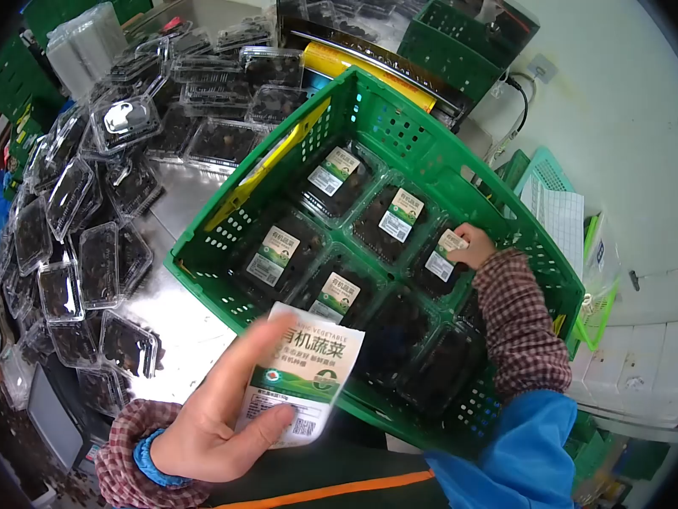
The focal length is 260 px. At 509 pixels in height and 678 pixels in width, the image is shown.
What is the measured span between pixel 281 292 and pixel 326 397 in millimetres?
295

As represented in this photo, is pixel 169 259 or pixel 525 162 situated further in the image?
pixel 525 162

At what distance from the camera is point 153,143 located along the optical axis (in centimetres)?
48.2

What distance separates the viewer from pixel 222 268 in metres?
0.418

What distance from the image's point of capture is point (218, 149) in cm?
48.3

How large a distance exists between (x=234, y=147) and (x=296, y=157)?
0.154m

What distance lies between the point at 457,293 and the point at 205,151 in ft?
2.058

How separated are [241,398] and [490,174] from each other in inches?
16.08

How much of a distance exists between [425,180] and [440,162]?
0.082 m

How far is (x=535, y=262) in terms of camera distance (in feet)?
1.407

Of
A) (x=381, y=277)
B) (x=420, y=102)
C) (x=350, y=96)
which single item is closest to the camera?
(x=350, y=96)

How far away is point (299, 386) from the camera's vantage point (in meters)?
0.148

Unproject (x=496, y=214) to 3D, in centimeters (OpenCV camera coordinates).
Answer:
(28.5, -7.2, 40.5)

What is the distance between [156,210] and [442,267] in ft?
2.111

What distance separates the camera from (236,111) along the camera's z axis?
50.1cm

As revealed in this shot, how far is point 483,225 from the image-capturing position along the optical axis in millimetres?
463

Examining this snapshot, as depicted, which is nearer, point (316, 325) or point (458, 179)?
point (316, 325)

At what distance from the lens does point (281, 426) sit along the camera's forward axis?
13.7 centimetres

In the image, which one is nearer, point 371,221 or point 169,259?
point 169,259

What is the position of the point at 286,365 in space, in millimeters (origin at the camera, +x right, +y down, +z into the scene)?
(-31, 66, 144)

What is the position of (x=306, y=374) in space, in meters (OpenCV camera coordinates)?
(-0.020, 0.073, 0.147)

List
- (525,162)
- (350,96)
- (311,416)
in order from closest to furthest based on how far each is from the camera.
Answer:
(311,416) → (350,96) → (525,162)

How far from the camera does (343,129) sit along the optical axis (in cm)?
49.6
